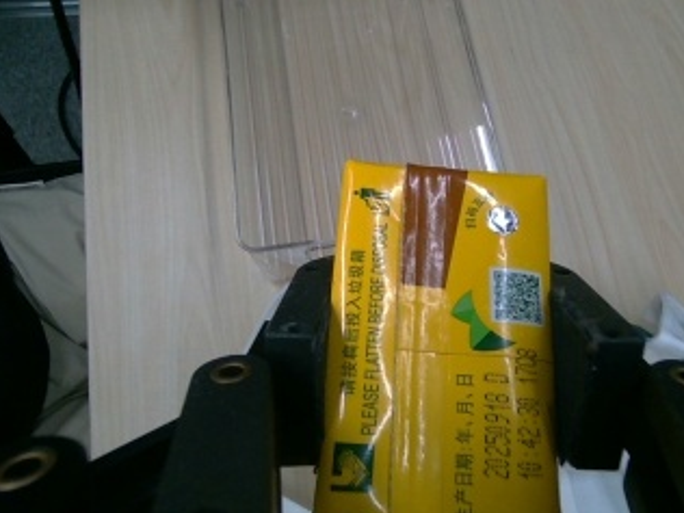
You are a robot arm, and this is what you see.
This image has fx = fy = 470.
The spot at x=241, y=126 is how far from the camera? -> Estimated at 366 millimeters.
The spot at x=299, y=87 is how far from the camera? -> Estimated at 377 millimeters.
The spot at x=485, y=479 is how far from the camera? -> Estimated at 68 millimeters.
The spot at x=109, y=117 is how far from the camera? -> Estimated at 369 millimeters.
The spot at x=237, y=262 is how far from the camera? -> Estimated at 335 millimeters.
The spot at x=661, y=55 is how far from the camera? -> Estimated at 389 millimeters.
